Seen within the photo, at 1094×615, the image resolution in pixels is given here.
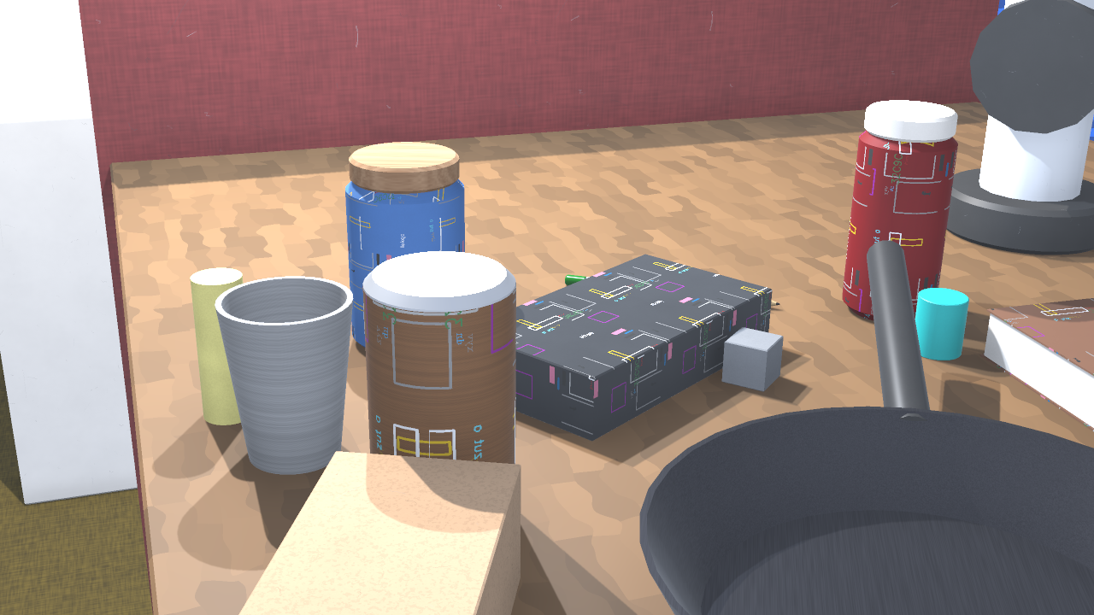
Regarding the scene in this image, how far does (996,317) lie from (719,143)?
540 millimetres

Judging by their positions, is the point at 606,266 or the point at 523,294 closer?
the point at 523,294

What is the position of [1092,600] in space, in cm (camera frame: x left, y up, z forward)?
(-22.8, -12.3, 52.8)

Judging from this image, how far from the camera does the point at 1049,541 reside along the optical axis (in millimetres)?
567

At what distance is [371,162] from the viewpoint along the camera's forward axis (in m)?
0.73

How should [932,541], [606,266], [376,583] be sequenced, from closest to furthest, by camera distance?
[376,583], [932,541], [606,266]

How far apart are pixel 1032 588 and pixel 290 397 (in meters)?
0.34

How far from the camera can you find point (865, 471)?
597 millimetres

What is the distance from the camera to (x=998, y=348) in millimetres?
759

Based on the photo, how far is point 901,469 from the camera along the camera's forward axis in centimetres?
59.7

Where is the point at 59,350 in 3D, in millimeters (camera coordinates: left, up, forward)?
(684, -61, 1774)

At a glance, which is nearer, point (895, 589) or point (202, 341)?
point (895, 589)

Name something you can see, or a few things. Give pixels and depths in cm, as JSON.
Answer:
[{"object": "box", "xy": [627, 341], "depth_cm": 69.5}, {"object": "can", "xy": [441, 357], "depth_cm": 52.4}]

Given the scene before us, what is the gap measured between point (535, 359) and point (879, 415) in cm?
18.1

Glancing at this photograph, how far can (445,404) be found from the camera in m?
0.53

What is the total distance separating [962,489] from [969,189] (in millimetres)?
461

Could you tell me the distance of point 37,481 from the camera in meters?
1.83

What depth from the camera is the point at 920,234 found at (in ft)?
2.60
